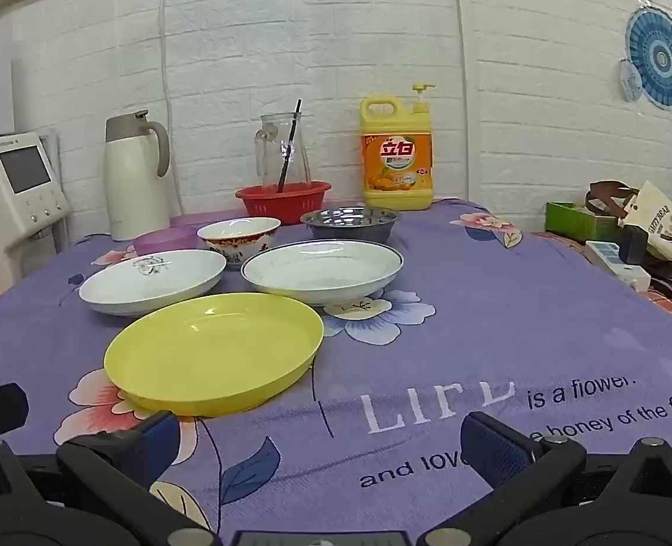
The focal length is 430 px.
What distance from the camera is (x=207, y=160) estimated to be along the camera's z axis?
927mm

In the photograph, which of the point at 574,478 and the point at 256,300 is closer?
the point at 574,478

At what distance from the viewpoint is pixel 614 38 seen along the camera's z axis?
0.904m

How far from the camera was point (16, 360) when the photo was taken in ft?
1.144

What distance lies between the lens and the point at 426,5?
86.2 cm

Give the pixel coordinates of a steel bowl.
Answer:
(350, 223)

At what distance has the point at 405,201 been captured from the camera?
879 millimetres

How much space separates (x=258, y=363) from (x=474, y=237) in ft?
1.415

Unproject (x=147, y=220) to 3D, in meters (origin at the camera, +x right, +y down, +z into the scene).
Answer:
(-0.376, -0.109, 0.824)

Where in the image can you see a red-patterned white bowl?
(239,236)

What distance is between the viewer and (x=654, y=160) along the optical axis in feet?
3.353

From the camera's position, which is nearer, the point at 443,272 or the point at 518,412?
the point at 518,412

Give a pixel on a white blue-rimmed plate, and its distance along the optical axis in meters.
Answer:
(323, 271), 0.515 meters

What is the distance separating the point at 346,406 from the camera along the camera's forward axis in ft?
0.869

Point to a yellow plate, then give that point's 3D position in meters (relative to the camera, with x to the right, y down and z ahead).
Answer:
(213,352), at (-0.102, 0.066, 0.353)

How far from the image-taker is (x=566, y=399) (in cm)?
25.6

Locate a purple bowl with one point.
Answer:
[164, 239]

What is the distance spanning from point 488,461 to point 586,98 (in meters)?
1.170

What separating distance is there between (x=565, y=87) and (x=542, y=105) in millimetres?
91

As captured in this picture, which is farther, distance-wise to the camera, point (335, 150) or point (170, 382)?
point (335, 150)

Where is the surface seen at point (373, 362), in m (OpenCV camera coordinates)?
(0.029, 0.068, 0.332)

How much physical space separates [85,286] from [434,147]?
791 mm
